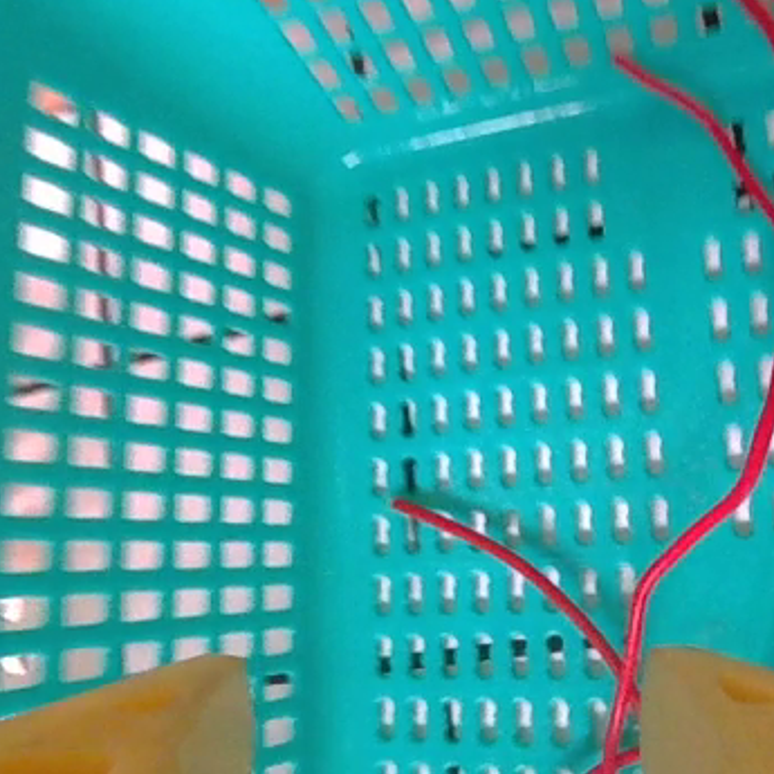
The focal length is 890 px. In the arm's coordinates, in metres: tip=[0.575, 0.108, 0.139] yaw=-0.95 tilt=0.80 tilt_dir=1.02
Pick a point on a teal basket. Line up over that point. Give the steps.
Teal basket: pixel (113, 384)
Where the gripper would land: (642, 647)
Gap right in the image: about -0.098 m
Gap up in the image: about 0.058 m
Image right, in the arm's axes = (cos(yaw), sin(yaw)) = (cos(-0.95), sin(-0.95)) = (0.582, -0.813)
Image up, in the arm's axes = (-sin(yaw), cos(yaw)) = (0.813, 0.582)
Move = gap right * image right + gap up * image up = -0.098 * (0.582, -0.813) + 0.058 * (0.813, 0.582) = (-0.010, 0.113) m
New position = tip + move = (0.575, 0.108) + (-0.010, 0.113) = (0.565, 0.221) m
Length of the move = sqrt((-0.010)^2 + 0.113^2) = 0.113 m
Lined up before the move (within 0.02 m)? 0.113 >= 0.02, so no
